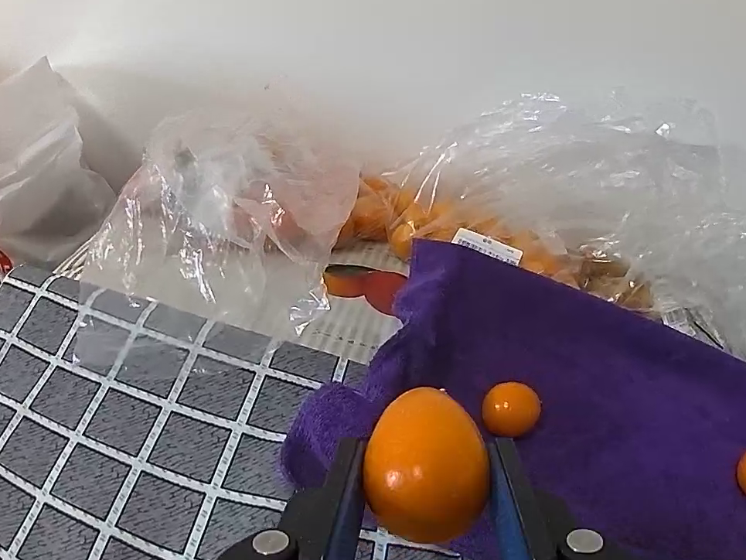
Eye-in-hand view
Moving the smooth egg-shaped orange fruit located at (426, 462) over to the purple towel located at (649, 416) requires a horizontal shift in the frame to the right.
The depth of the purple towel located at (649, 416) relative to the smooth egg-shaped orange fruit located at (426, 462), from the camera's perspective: farther.
